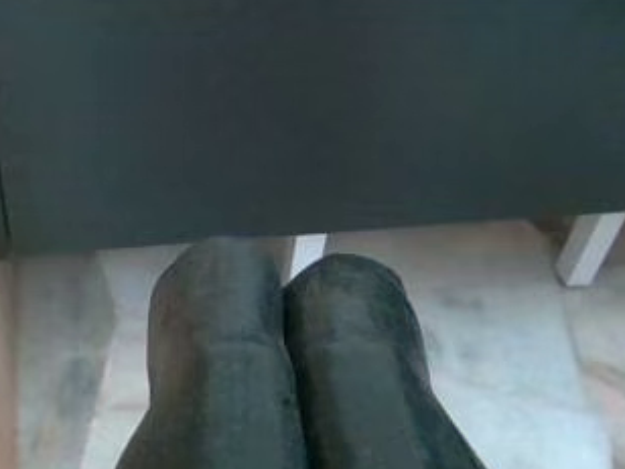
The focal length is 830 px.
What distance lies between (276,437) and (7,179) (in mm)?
712

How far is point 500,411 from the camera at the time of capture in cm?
101.8

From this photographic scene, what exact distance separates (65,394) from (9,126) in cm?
37.9

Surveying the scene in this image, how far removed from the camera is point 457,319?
1121 millimetres

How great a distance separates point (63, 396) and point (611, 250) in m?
0.818

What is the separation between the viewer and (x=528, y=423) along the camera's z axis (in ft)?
3.312

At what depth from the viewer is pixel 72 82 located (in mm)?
669

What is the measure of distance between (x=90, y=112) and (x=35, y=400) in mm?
396

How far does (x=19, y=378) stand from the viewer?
3.082 ft

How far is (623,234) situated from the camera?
130.1 centimetres

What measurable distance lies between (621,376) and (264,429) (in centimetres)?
110.9

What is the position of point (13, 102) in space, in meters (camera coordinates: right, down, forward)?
(-0.249, -0.110, 0.666)

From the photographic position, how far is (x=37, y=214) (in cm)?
75.4

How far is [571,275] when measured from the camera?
118.2cm

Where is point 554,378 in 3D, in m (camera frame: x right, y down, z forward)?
(0.301, 0.182, 1.068)

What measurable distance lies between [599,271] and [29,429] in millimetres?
818

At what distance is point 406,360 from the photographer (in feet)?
0.257

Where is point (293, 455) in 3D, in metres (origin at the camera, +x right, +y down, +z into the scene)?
(-0.002, 0.017, 0.064)
